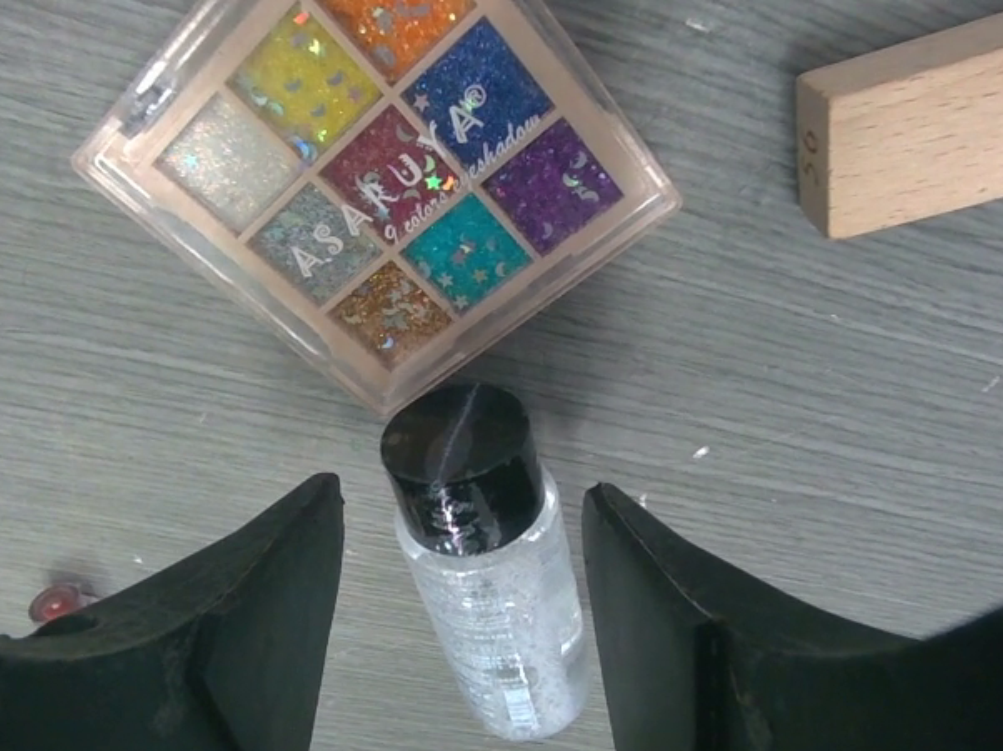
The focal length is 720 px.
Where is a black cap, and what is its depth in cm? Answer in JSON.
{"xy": [455, 442], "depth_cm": 13.6}
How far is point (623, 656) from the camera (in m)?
0.11
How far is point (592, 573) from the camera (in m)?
0.13
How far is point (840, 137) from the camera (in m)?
0.11
